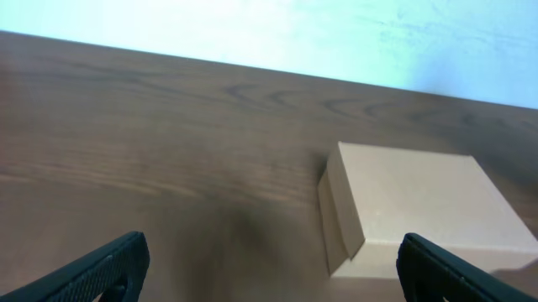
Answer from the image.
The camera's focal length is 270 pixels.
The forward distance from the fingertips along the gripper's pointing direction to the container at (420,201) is 16.8 cm.
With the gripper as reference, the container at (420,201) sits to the right.
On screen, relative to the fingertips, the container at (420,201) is higher.
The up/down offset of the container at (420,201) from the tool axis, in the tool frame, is 10.5 cm down.
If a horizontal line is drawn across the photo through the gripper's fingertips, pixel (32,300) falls below it.
